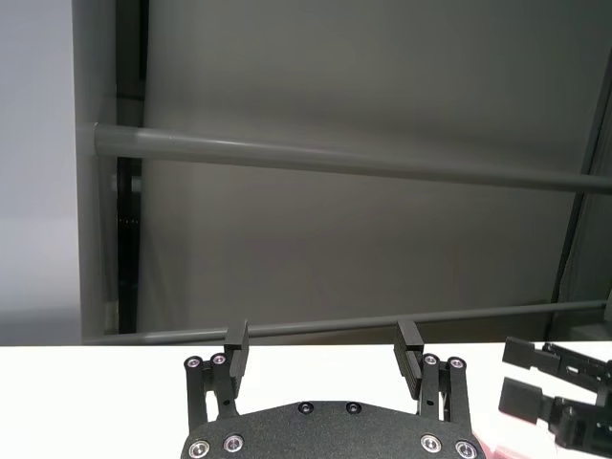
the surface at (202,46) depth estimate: 755mm.
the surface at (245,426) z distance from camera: 103mm.
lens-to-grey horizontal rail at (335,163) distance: 688mm.
